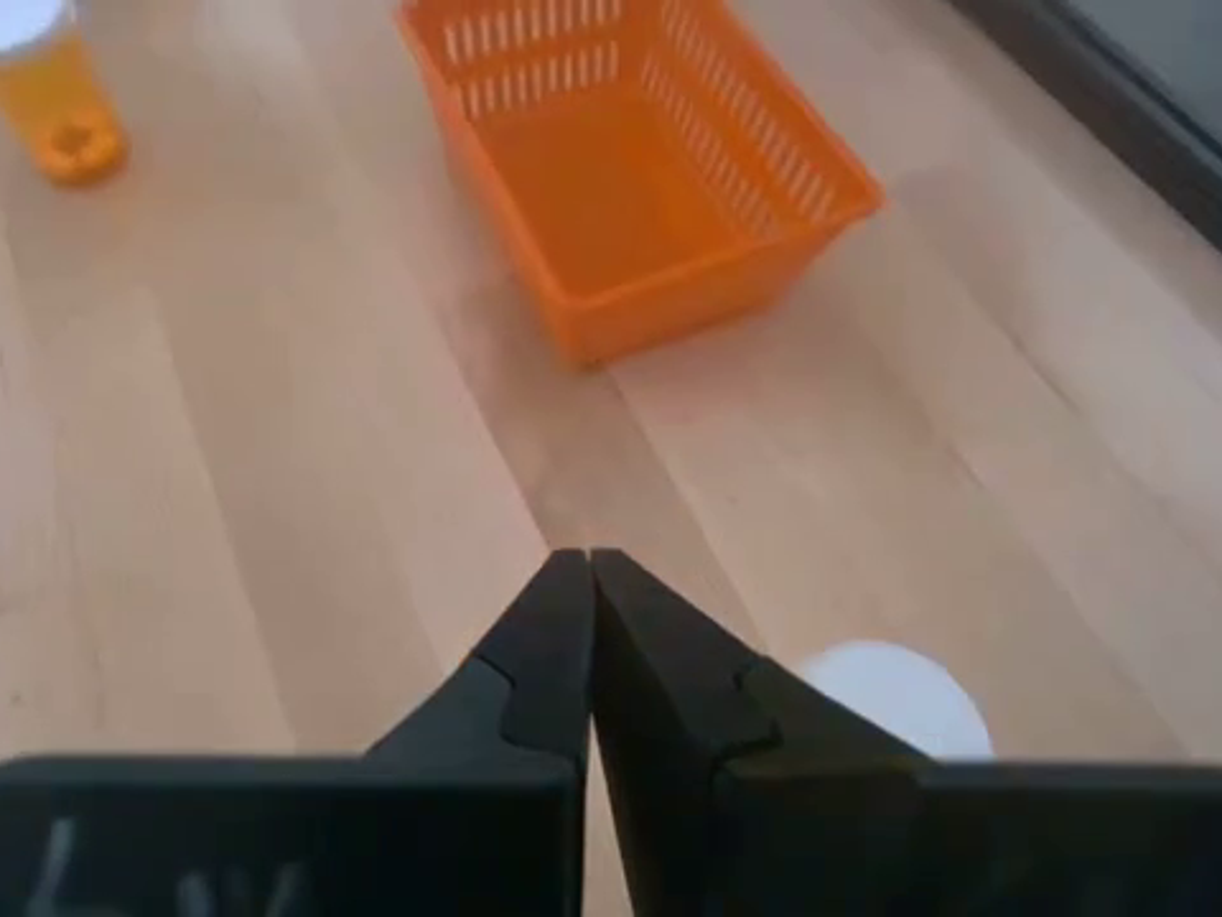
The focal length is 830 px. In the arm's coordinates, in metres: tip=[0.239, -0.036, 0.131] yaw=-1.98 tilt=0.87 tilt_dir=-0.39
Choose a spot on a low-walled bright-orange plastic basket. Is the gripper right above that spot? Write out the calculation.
Low-walled bright-orange plastic basket: at (670, 182)
Spot straight below the gripper: (545, 770)
Offset right in the image ≈ 0.055 m
Offset up in the image ≈ 0.222 m
Image right, in the arm's axes = (cos(yaw), sin(yaw)) = (cos(-1.98), sin(-1.98)) = (-0.398, -0.917)
Image up, in the arm's axes = (-sin(yaw), cos(yaw)) = (0.917, -0.398)
Move = offset right · image right + offset up · image up = 0.055 · (-0.398, -0.917) + 0.222 · (0.917, -0.398) = (0.182, -0.139) m
Goal = tip + move = (0.239, -0.036) + (0.182, -0.139) = (0.421, -0.175) m
Length of the move = √(0.182² + (-0.139)²) = 0.229 m
Lined up (within 0.02 m)? 0.229 ≥ 0.02, so no
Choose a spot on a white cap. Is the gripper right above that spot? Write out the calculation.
White cap: at (882, 678)
Spot straight below the gripper: (545, 770)
Offset right in the image ≈ 0.075 m
Offset up in the image ≈ 0.011 m
Image right, in the arm's axes = (cos(yaw), sin(yaw)) = (cos(-1.98), sin(-1.98)) = (-0.398, -0.917)
Image up, in the arm's axes = (-sin(yaw), cos(yaw)) = (0.917, -0.398)
Move = offset right · image right + offset up · image up = 0.075 · (-0.398, -0.917) + 0.011 · (0.917, -0.398) = (-0.020, -0.073) m
Goal = tip + move = (0.239, -0.036) + (-0.020, -0.073) = (0.219, -0.109) m
Length of the move = √((-0.020)² + (-0.073)²) = 0.076 m
Lined up (within 0.02 m)? 0.076 ≥ 0.02, so no
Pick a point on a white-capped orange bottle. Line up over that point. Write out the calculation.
White-capped orange bottle: at (36, 92)
Spot straight below the gripper: (545, 770)
Offset right in the image ≈ -0.181 m
Offset up in the image ≈ 0.224 m
Image right, in the arm's axes = (cos(yaw), sin(yaw)) = (cos(-1.98), sin(-1.98)) = (-0.398, -0.917)
Image up, in the arm's axes = (-sin(yaw), cos(yaw)) = (0.917, -0.398)
Move = offset right · image right + offset up · image up = -0.181 · (-0.398, -0.917) + 0.224 · (0.917, -0.398) = (0.277, 0.077) m
Goal = tip + move = (0.239, -0.036) + (0.277, 0.077) = (0.516, 0.041) m
Length of the move = √(0.277² + 0.077²) = 0.288 m
Lined up to begin with (within 0.02 m)? 0.288 ≥ 0.02, so no
